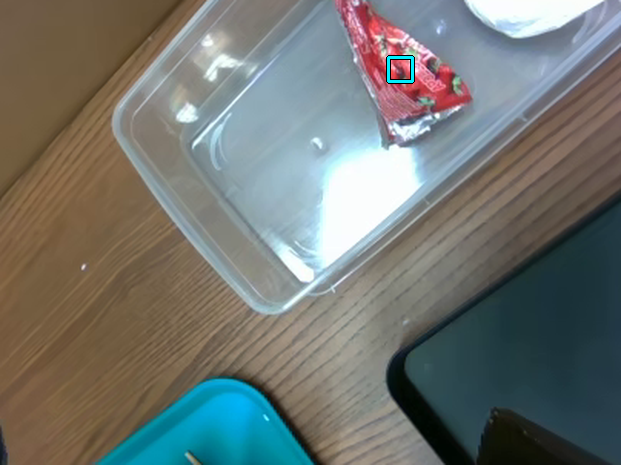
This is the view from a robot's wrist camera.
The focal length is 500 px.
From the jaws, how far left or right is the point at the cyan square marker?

11.7 cm right

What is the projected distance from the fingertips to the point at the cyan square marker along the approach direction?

31.7 cm

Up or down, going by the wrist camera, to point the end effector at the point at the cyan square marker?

up

